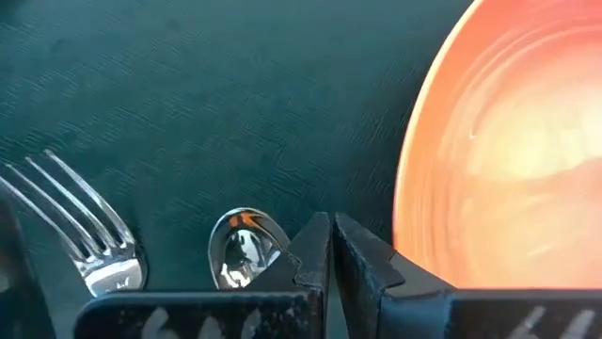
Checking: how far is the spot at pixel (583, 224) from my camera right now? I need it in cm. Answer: about 15.3 cm
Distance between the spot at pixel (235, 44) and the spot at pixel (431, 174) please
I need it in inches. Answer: about 4.5 in
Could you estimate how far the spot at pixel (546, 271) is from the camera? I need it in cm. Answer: about 15.0 cm
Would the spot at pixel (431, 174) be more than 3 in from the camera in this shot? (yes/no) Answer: yes
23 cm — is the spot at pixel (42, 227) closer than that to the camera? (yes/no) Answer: yes
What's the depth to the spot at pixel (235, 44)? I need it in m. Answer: about 0.151 m
